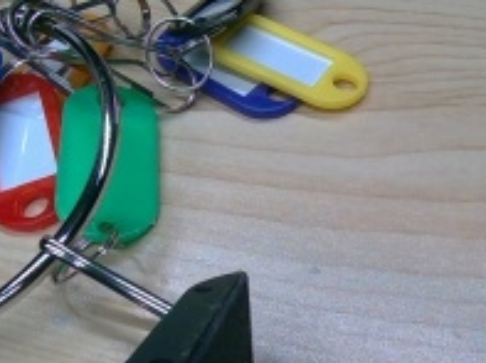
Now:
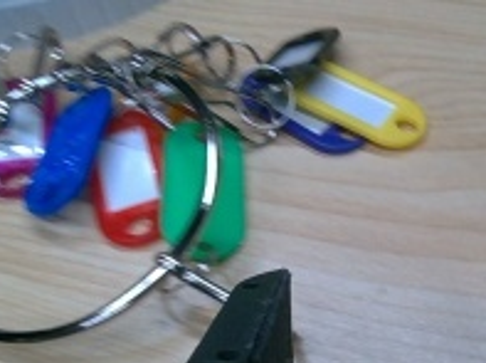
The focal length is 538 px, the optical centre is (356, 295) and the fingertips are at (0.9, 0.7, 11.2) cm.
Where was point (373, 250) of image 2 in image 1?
[306, 225]
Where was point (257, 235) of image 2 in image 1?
[173, 213]
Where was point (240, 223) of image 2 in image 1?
[154, 200]
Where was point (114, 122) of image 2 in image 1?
[5, 87]
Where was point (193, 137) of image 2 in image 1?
[97, 102]
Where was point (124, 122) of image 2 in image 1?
[18, 87]
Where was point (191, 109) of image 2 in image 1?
[90, 70]
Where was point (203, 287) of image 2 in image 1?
[99, 275]
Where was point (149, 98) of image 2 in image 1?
[43, 58]
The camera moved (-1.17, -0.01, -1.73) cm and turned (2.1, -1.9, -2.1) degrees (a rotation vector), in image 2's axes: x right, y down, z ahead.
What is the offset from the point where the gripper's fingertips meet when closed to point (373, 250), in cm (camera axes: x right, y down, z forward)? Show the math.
Same point in image 1: (306, 225)
Lens distortion: small
Corrected for the turn = (306, 225) rotated by (-2.1, 1.9, 2.1) degrees = (326, 244)
Parallax in x = 326 - 373 = -47 px
Pixels from centre = 326 - 356 = -30 px
Depth = (focal length * move right - pixels from centre * move ahead) / parallax = (538 * (-1.17) - (-30) * (-1.73)) / (-47) = (-629.46 - 51.9) / (-47) = -681.36 / (-47) = 14.5 cm
Right of the camera = (x - centre x) * depth / focal length = (373 - 356) * 14.5 / 538 = 0.5 cm
Down from the camera = (y - centre y) * depth / focal length = (250 - 295) * 14.5 / 538 = -1.2 cm
From the fingertips = (right, down, depth) - fingertips = (0.5, -1.2, 14.5) - (0.9, 0.7, 11.2) = (-0.4, -1.9, 3.3) cm
Would the fingertips close on that exact spot? no
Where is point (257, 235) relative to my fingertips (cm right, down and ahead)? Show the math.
Same point in image 1: (173, 213)
Lens distortion: small
Corrected for the turn = (173, 213) rotated by (-2.1, 1.9, 2.1) degrees = (196, 228)
Parallax in x = 196 - 257 = -61 px
Pixels from centre = 196 - 356 = -160 px
Depth = (focal length * move right - pixels from centre * move ahead) / parallax = (538 * (-1.17) - (-160) * (-1.73)) / (-61) = (-629.46 - 276.8) / (-61) = -906.26 / (-61) = 14.9 cm
Right of the camera = (x - centre x) * depth / focal length = (257 - 356) * 14.9 / 538 = -2.7 cm
Down from the camera = (y - centre y) * depth / focal length = (235 - 295) * 14.9 / 538 = -1.7 cm
From the fingertips = (right, down, depth) - fingertips = (-2.7, -1.7, 14.9) - (0.9, 0.7, 11.2) = (-3.6, -2.4, 3.7) cm
Would the fingertips close on that exact spot? no
